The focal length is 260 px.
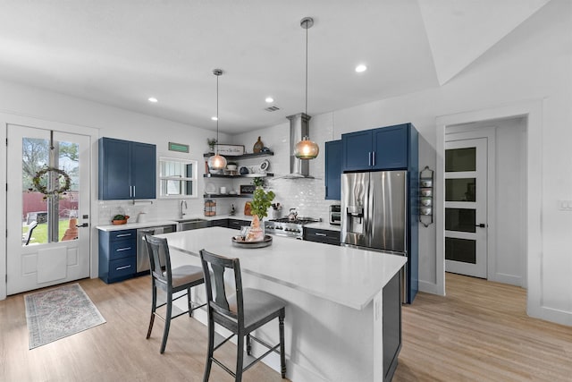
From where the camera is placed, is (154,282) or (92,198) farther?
(92,198)

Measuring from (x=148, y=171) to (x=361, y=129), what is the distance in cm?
385

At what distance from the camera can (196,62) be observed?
9.63ft

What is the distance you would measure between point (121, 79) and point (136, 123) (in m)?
1.55

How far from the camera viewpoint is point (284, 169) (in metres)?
5.47

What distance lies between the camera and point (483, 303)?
10.9 feet

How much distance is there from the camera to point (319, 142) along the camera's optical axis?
4.93 m

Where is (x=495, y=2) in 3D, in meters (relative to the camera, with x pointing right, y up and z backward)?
(1.66, 1.50, -2.07)

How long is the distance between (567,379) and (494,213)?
102 inches

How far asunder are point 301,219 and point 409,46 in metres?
3.19

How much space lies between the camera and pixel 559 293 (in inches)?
112

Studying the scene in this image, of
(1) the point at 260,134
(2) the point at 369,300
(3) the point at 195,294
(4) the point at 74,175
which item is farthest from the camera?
(1) the point at 260,134

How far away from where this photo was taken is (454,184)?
4465 millimetres

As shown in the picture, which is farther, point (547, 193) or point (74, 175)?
point (74, 175)

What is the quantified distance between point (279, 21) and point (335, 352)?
2597 mm

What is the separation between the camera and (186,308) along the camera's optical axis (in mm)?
3084

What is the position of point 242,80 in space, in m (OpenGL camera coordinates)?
(-0.56, 1.44, -3.40)

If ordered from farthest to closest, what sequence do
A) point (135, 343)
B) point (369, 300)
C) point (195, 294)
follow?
point (195, 294) > point (135, 343) > point (369, 300)

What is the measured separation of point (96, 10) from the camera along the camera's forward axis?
209 cm

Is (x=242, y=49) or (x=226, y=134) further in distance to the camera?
(x=226, y=134)

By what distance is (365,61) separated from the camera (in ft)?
9.55

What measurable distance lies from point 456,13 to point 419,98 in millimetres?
1722

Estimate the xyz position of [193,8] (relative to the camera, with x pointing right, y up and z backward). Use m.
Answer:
(-0.73, 1.44, -2.07)
